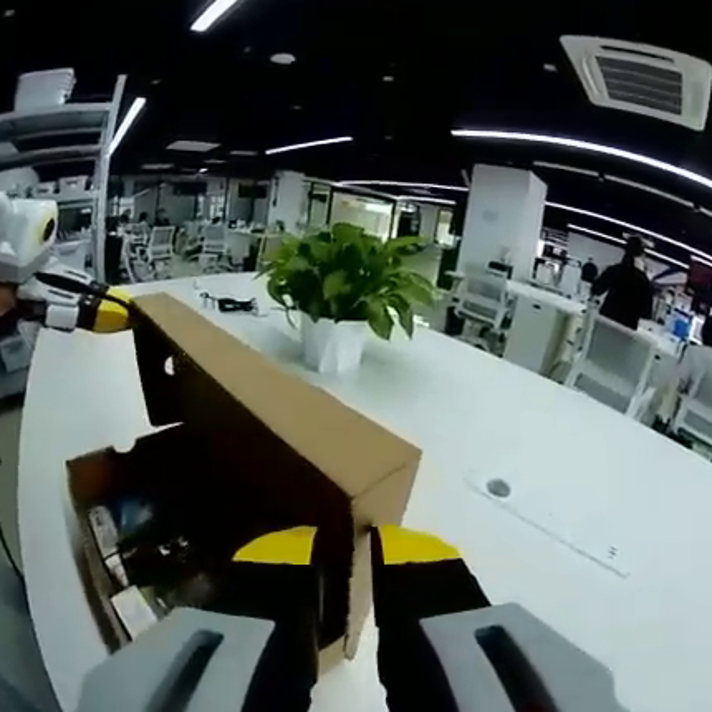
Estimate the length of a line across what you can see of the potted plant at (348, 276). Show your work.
Real size ≈ 24.4 cm
Edge pixels: (325, 231), (380, 336)
Size in pixels = √((380 − 325)² + (336 − 231)²) = 119 px
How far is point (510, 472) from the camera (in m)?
0.507
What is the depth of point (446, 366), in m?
0.888
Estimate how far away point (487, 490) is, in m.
0.464
